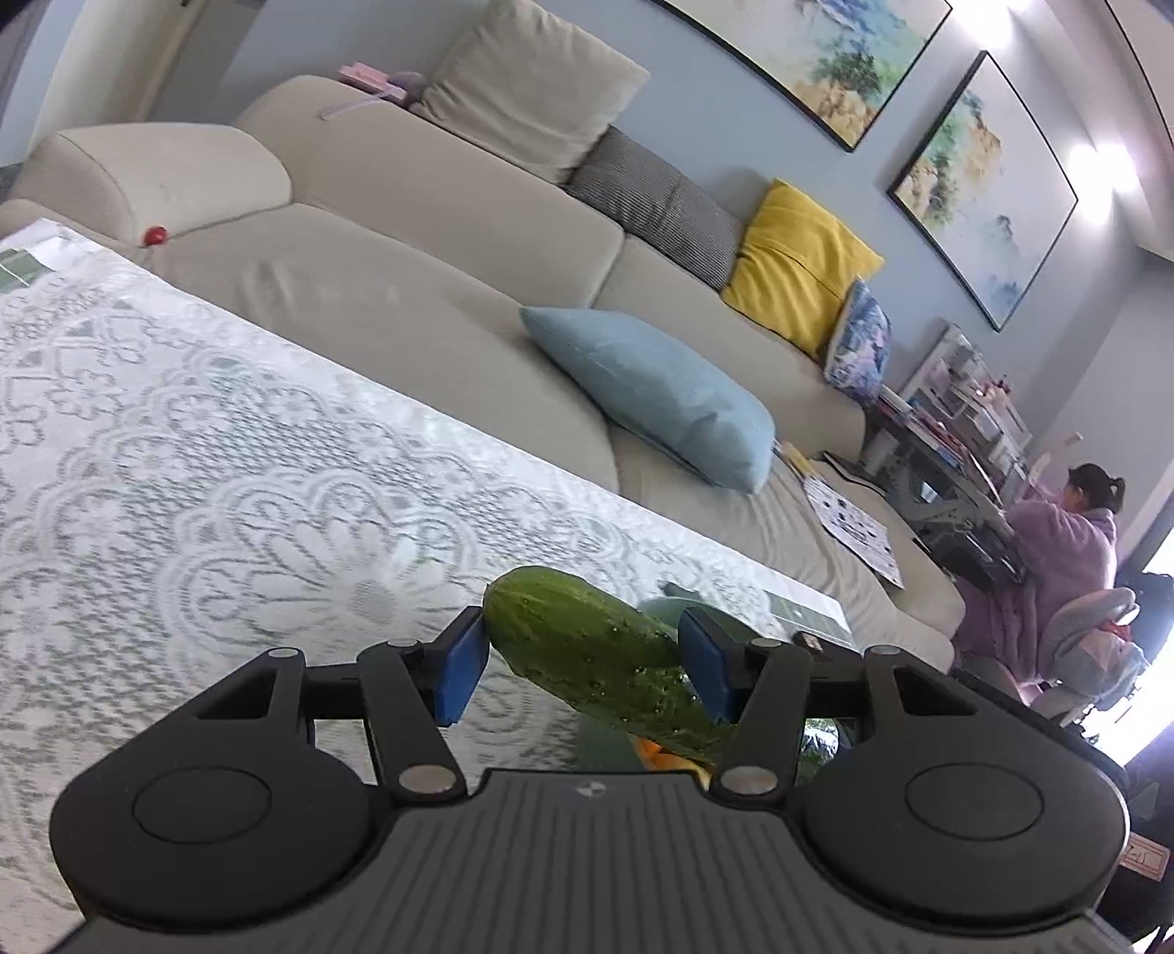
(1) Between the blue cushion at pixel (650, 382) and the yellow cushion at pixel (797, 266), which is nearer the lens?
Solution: blue cushion
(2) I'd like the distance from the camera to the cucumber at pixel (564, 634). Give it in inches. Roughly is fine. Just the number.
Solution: 6
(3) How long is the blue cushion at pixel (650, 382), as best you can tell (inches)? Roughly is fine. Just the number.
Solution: 18
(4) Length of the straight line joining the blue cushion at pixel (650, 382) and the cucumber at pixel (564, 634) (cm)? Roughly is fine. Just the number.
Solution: 69
